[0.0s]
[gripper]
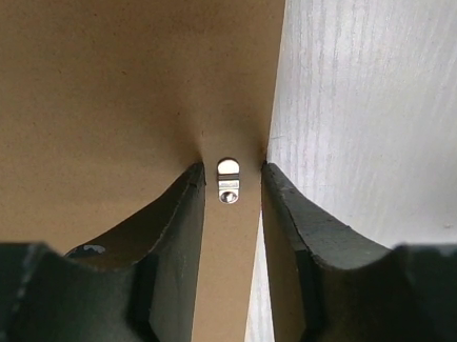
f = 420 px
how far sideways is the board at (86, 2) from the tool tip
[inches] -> Best guess: 1.5 inches to the left.
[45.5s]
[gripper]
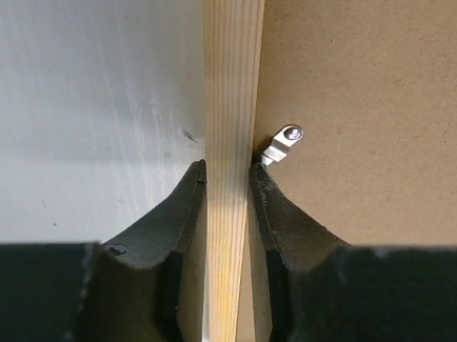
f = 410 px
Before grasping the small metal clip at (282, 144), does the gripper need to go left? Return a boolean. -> False
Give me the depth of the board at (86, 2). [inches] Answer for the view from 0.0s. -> It's roughly 4.4 inches from the lens.
